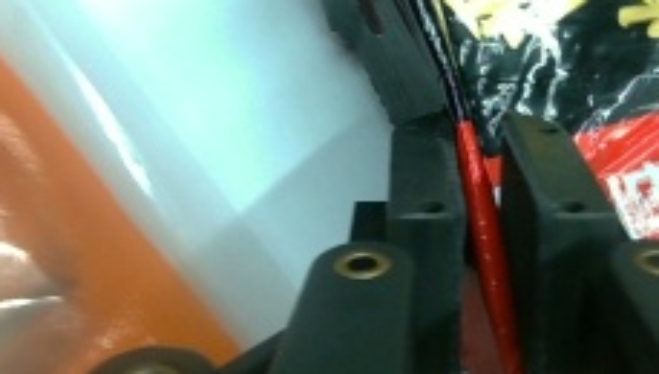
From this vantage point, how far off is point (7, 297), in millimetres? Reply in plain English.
Along the camera's viewing axis, point (7, 297) is 93mm out.
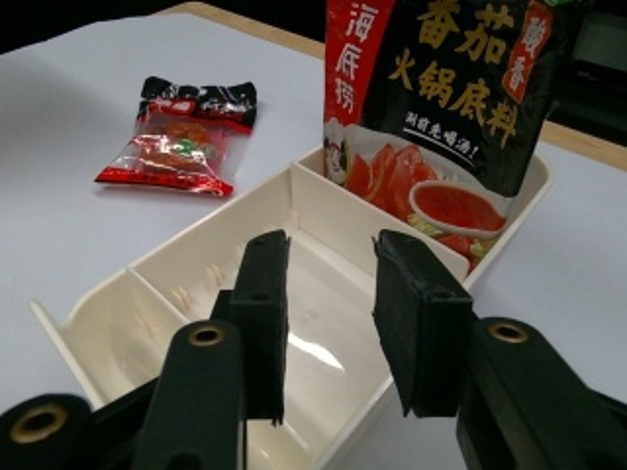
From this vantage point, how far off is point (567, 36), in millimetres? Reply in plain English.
Along the camera's viewing axis, point (567, 36) is 139mm out.
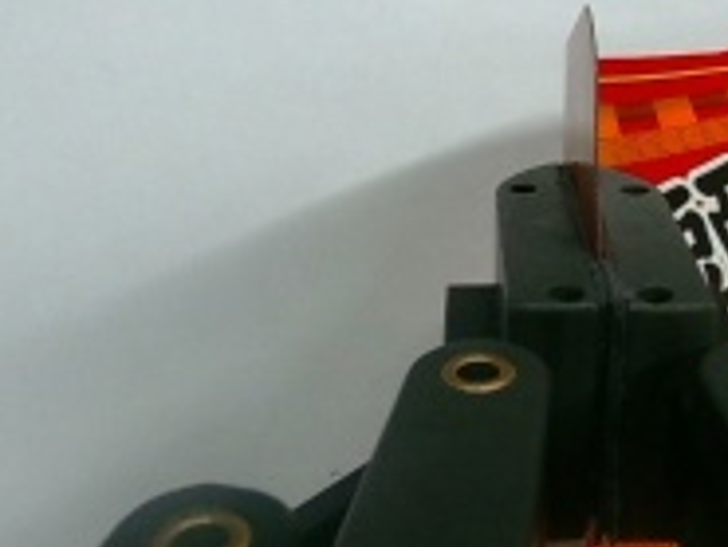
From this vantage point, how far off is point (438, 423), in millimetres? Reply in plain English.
Along the camera's viewing axis, point (438, 423) is 70mm out.
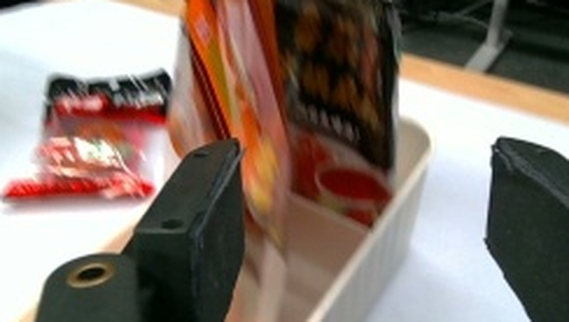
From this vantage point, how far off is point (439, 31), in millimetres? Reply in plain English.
Along the camera's viewing axis, point (439, 31) is 1909mm out.
